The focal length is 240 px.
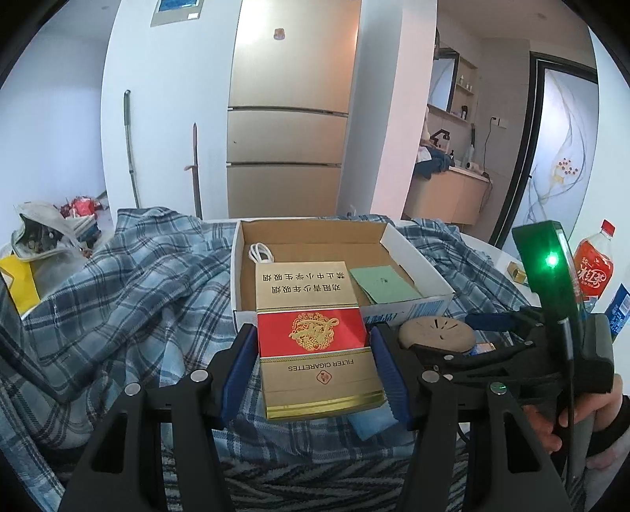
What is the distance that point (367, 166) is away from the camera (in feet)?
4.353

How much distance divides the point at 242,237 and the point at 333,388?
27.9cm

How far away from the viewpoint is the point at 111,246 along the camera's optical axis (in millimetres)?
234

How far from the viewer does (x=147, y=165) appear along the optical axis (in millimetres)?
1184

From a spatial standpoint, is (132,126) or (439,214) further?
(439,214)

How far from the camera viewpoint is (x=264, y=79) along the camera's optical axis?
75.2cm

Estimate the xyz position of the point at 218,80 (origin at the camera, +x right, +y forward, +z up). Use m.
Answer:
(-0.568, 1.031, 1.095)

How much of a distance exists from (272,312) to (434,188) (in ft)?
5.097

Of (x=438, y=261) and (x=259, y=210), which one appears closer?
(x=438, y=261)

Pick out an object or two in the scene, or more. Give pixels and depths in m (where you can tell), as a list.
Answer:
- open cardboard box (236, 275): 0.232 m
- red bottle (593, 268)

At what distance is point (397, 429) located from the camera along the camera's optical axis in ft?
0.502

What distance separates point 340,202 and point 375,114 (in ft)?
2.377

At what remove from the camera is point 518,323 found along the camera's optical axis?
15.7cm

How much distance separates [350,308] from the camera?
12.6 centimetres

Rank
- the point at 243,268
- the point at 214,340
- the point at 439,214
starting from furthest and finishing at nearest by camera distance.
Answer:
the point at 439,214 → the point at 243,268 → the point at 214,340

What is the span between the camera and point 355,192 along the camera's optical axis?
4.885ft

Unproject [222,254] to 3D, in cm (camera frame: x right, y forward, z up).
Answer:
(-13.0, 32.4, 1.6)

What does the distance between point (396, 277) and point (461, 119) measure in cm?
208.1
